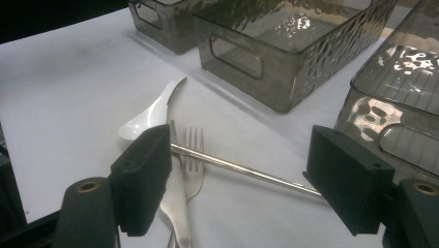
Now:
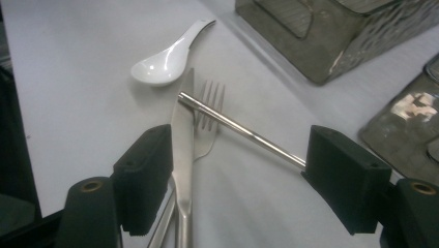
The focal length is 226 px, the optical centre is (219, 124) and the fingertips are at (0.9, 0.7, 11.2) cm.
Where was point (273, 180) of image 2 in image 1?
[263, 204]
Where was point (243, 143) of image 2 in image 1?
[229, 175]
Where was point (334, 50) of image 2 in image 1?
[288, 82]
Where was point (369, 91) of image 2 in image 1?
[327, 109]
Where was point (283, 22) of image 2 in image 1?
[242, 69]
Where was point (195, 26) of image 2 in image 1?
[169, 85]
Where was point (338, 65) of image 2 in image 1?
[294, 93]
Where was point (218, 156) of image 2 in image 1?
[209, 192]
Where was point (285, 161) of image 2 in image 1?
[271, 184]
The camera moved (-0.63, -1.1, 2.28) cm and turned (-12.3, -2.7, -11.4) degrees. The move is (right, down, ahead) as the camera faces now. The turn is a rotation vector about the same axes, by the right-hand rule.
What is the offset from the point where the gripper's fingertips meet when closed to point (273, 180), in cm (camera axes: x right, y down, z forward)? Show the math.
In image 1: (263, 204)
Lens distortion: small
Corrected for the turn = (263, 204) rotated by (12.3, 2.7, 11.4) degrees = (260, 161)
Disparity in y = 161 - 180 = -19 px
Pixels from centre = 161 - 124 = 37 px
Depth = (focal length × move down - pixels from centre × move ahead) / disparity = (226 × (-1.1) - 37 × 2.28) / (-19) = (-248.6 - 84.36) / (-19) = -332.96 / (-19) = 17.5 cm
Right of the camera = (x - centre x) × depth / focal length = (273 - 219) × 17.5 / 226 = 4.2 cm
Down from the camera = (y - centre y) × depth / focal length = (180 - 124) × 17.5 / 226 = 4.3 cm
From the fingertips = (right, down, depth) - fingertips = (4.2, 4.3, 17.5) - (0.9, 0.7, 11.2) = (3.3, 3.6, 6.3) cm
Would closing now pinch that exact spot? no
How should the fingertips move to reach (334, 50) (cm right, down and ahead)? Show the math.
In image 1: (288, 82)
Lens distortion: small, but the parallax is too slight for a reliable depth
Estimated depth ≈ 18.3 cm
Right of the camera ≈ 9.5 cm
Down from the camera ≈ -6.1 cm
From the fingertips = (right, down, depth) - fingertips = (9.5, -6.1, 18.3) - (0.9, 0.7, 11.2) = (8.6, -6.8, 7.1) cm
Would closing now pinch that exact spot? no
